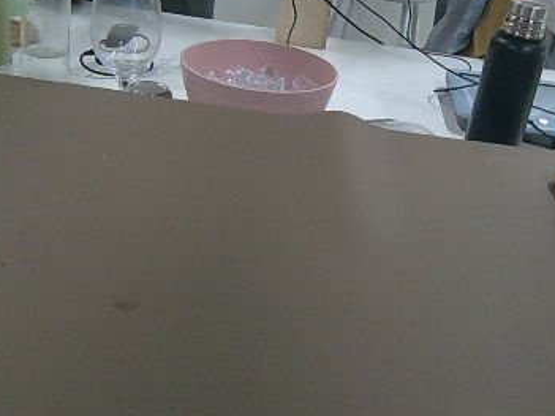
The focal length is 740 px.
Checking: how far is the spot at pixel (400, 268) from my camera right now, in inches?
roughly 20.9 inches
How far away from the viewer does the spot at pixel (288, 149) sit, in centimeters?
roughly 68.6 centimeters
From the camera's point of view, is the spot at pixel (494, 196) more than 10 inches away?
yes
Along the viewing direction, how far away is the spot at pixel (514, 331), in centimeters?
roughly 48.0 centimeters
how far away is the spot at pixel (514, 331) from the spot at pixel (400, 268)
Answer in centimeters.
roughly 9.3 centimeters
